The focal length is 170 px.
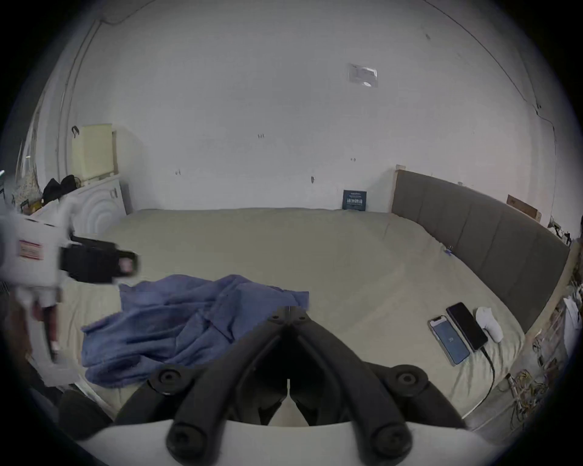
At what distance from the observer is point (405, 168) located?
0.98m

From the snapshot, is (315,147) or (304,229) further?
(315,147)

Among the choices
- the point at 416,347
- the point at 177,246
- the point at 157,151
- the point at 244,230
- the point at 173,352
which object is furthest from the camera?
the point at 157,151

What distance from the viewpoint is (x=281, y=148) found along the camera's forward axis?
100.9cm

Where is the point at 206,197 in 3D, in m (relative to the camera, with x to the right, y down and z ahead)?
(-0.615, -0.256, 1.126)

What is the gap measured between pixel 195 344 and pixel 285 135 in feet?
3.64

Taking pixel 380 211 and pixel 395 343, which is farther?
pixel 380 211

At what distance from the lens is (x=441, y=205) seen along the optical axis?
601mm

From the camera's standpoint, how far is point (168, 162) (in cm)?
100.3

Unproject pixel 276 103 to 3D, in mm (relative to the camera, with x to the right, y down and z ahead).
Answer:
(-97, -815, 883)

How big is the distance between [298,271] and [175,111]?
4.425 feet

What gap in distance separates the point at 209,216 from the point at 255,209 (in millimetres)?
286

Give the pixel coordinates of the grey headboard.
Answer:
(473, 237)

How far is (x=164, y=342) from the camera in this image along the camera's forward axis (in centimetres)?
22.9

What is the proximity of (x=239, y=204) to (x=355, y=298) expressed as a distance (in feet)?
3.24

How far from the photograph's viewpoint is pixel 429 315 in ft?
1.04

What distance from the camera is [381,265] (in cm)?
52.0

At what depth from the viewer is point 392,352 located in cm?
25.7
